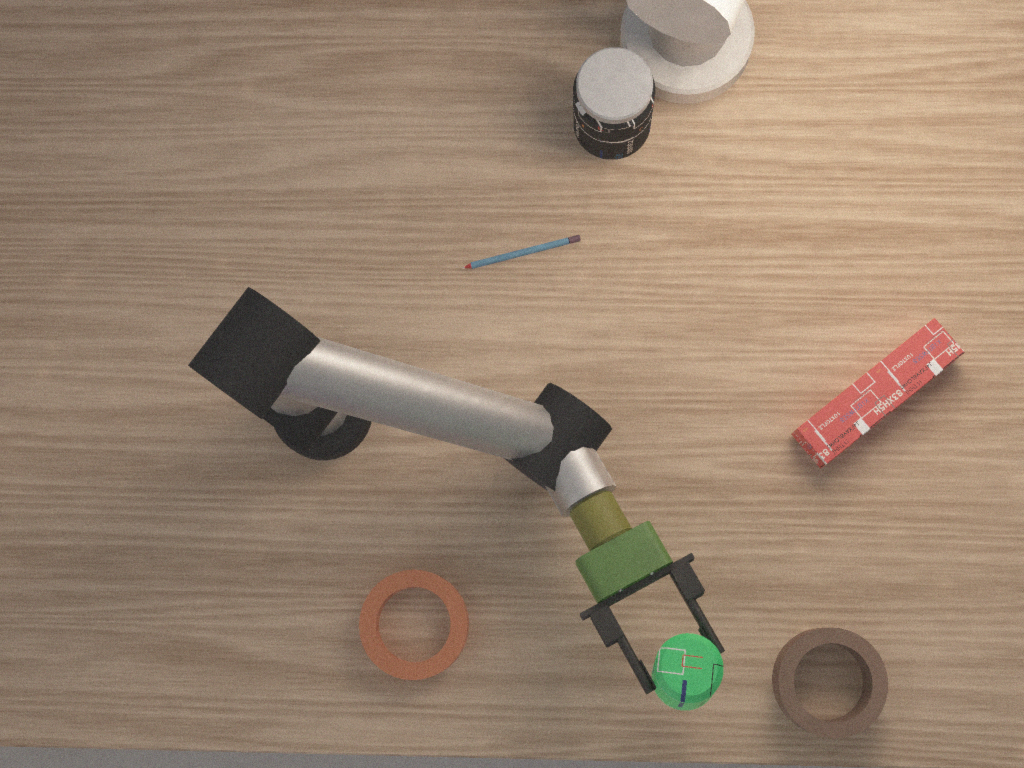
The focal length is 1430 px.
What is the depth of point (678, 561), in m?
1.360
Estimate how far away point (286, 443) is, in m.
1.472
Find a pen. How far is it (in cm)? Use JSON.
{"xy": [523, 252], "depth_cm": 152.1}
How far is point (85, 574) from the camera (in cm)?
149.1
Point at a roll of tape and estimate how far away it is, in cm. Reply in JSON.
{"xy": [870, 676], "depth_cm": 139.6}
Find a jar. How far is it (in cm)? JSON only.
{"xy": [687, 671], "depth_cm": 128.4}
